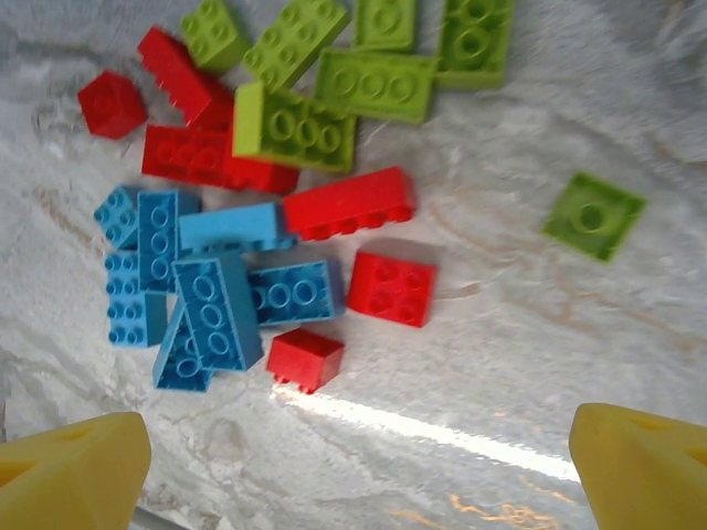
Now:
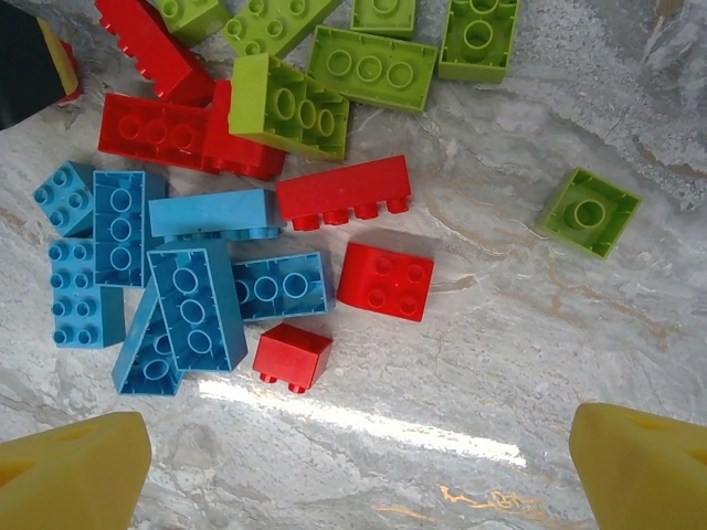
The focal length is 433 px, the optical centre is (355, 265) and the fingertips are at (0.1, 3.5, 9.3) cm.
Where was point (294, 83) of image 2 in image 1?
[292, 106]
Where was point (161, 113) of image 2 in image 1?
[191, 138]
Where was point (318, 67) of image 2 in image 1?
[325, 88]
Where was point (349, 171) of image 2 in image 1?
[348, 184]
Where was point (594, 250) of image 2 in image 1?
[600, 255]
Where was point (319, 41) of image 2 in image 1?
[324, 63]
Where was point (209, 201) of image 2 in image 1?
[227, 216]
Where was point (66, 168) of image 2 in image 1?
[118, 191]
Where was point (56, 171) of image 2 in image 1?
[110, 194]
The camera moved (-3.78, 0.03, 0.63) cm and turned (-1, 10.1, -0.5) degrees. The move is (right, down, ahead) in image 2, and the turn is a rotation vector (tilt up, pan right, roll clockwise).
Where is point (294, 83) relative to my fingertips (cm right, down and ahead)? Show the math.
In image 1: (292, 106)
Lens distortion: small
Without the rotation = (292, 106) rotated by (1, -10.1, 0.5) degrees = (212, 89)
Shift in x = 212 - 294 = -82 px
Pixels from centre = 212 - 355 = -143 px
Depth = (focal length * move right - pixels from centre * move ahead) / shift = (433 * (-3.78) - (-143) * 0.63) / (-82) = (-1636.74 - (-90.09)) / (-82) = -1546.65 / (-82) = 18.9 cm
Right of the camera = (x - centre x) * depth / focal length = (294 - 355) * 18.9 / 433 = -2.7 cm
Down from the camera = (y - centre y) * depth / focal length = (83 - 265) * 18.9 / 433 = -7.9 cm
From the fingertips = (right, down, depth) - fingertips = (-2.7, -7.9, 18.9) - (0.1, 3.5, 9.3) = (-2.8, -11.4, 9.6) cm
Between the fingers? no
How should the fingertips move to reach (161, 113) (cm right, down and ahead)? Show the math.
In image 1: (191, 138)
Lens distortion: small
Without the rotation = (191, 138) rotated by (1, -10.1, 0.5) degrees = (96, 116)
Shift in x = 96 - 161 = -65 px
Pixels from centre = 96 - 355 = -259 px
Depth = (focal length * move right - pixels from centre * move ahead) / shift = (433 * (-3.78) - (-259) * 0.63) / (-65) = (-1636.74 - (-163.17)) / (-65) = -1473.57 / (-65) = 22.7 cm
Right of the camera = (x - centre x) * depth / focal length = (161 - 355) * 22.7 / 433 = -10.2 cm
Down from the camera = (y - centre y) * depth / focal length = (113 - 265) * 22.7 / 433 = -8.0 cm
From the fingertips = (right, down, depth) - fingertips = (-10.2, -8.0, 22.7) - (0.1, 3.5, 9.3) = (-10.3, -11.5, 13.4) cm
Between the fingers? no
